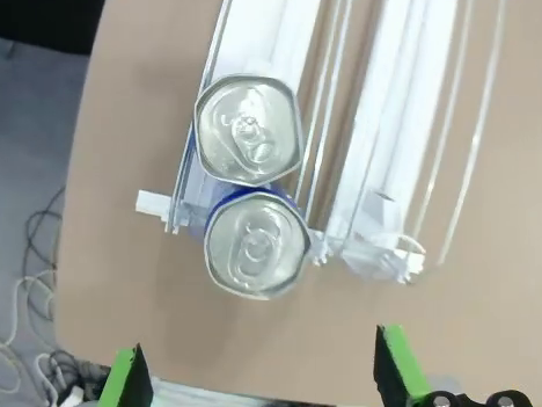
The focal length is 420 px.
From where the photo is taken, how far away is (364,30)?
0.314 m

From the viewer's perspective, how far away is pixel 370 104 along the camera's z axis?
321 mm

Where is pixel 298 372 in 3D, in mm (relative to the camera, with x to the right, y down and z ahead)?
(27, 159, 372)

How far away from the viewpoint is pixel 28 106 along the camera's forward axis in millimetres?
1116

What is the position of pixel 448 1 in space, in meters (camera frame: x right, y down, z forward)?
(0.154, -0.175, 0.313)

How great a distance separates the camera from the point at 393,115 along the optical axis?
325mm

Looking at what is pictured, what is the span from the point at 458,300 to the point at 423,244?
0.250 ft

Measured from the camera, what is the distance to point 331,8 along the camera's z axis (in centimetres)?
30.8

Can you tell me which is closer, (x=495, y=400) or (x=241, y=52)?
(x=495, y=400)

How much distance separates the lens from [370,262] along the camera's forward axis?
12.41 inches

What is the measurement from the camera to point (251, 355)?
14.28 inches

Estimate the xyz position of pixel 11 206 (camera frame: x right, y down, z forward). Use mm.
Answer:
(-831, 1, 1165)

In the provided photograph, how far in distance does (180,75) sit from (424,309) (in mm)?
299

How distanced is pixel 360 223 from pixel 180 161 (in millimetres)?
150

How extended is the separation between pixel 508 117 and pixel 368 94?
0.478 ft

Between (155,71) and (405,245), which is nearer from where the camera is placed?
(155,71)

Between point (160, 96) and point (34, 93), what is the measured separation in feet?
3.458

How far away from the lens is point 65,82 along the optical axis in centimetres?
111.9

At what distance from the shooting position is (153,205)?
12.63 inches

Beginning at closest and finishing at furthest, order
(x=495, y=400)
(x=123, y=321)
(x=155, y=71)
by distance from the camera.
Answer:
(x=495, y=400), (x=155, y=71), (x=123, y=321)

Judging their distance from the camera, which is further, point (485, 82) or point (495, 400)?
point (485, 82)

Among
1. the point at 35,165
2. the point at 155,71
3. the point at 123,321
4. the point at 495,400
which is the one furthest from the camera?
the point at 35,165

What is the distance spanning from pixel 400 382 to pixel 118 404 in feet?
0.269
